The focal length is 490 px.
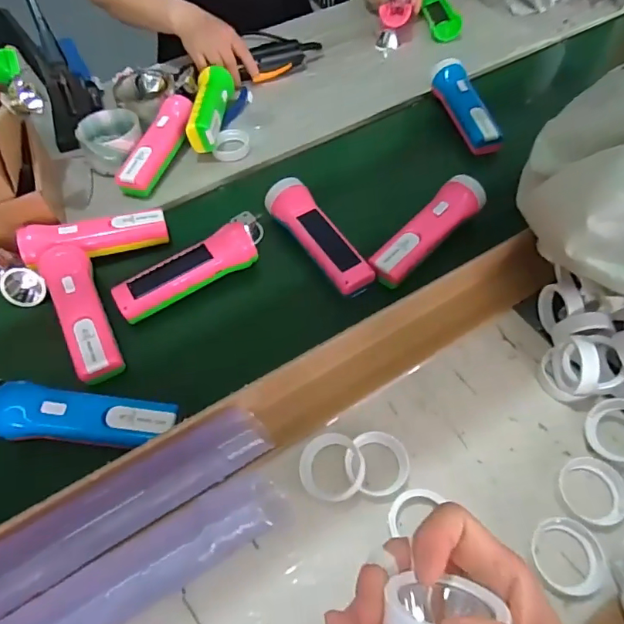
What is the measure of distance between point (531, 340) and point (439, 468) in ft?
0.546

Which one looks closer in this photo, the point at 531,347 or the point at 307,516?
the point at 307,516

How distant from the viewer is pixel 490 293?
0.511 metres

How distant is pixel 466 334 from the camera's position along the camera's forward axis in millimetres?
500

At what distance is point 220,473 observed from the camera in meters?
0.400

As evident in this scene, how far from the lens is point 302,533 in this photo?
399mm

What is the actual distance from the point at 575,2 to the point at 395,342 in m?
0.846

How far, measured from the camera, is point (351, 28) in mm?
910

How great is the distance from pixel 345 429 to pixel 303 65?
0.630 metres

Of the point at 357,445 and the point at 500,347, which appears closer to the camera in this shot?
the point at 357,445

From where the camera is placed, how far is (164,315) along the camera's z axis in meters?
0.543

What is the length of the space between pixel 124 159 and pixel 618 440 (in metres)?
0.642

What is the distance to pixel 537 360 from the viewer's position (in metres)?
0.480

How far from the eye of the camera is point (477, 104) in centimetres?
68.3

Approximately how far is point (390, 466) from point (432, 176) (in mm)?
449

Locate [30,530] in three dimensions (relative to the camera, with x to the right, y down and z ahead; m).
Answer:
(-0.208, 0.161, 0.364)

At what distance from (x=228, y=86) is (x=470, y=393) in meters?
0.556

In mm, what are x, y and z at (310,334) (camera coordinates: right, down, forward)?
(-2, 24, 541)

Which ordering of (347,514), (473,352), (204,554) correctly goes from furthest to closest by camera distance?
1. (473,352)
2. (347,514)
3. (204,554)

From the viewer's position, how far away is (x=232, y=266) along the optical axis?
0.538m

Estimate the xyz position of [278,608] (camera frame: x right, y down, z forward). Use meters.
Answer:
(-0.025, 0.224, 0.372)

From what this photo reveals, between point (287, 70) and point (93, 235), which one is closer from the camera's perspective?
point (93, 235)

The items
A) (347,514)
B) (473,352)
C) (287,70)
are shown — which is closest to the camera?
(347,514)
